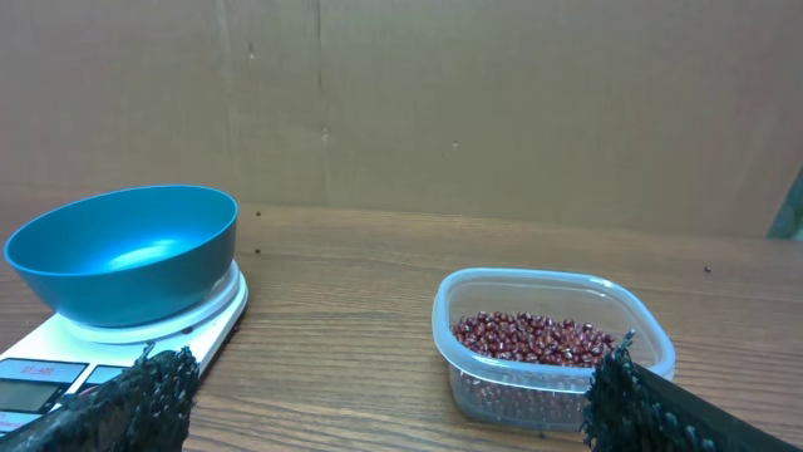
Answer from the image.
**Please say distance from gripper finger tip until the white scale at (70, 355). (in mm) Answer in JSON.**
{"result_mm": 337}

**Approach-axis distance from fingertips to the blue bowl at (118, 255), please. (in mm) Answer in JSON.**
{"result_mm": 274}

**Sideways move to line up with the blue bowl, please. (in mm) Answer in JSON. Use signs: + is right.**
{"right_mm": -276}

